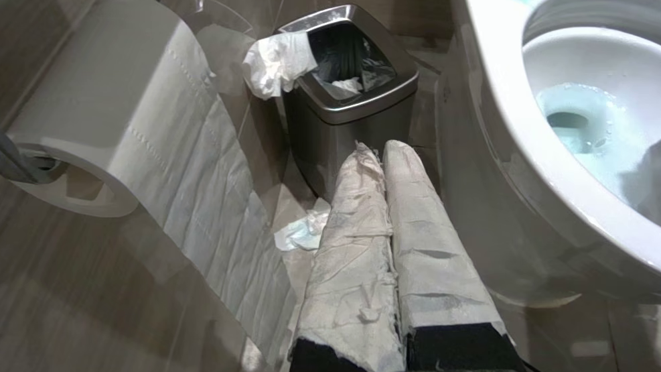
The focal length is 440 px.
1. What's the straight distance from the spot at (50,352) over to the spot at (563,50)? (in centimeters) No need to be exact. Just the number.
68
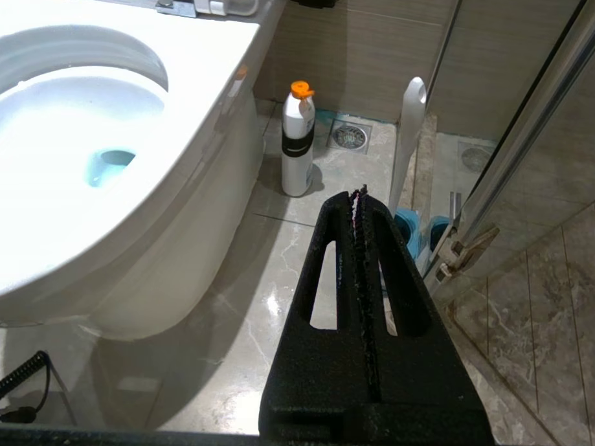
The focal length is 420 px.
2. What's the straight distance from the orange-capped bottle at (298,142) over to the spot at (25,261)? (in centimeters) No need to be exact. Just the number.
52
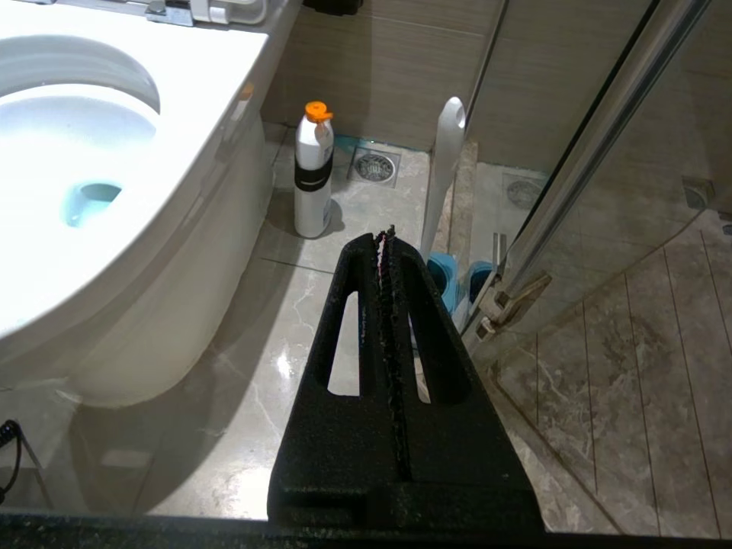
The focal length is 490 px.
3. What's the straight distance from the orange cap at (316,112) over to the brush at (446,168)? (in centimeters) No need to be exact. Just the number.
27
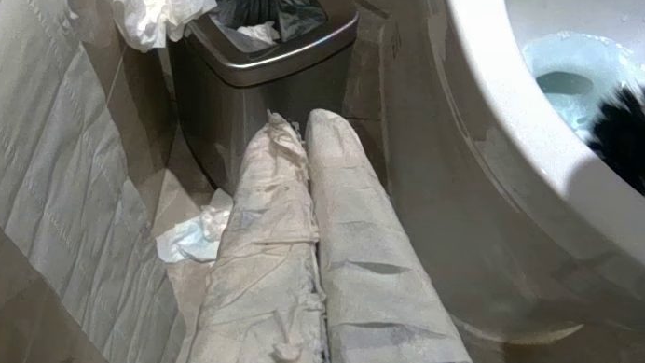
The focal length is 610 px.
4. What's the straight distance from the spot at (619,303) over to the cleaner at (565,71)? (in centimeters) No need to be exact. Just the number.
34
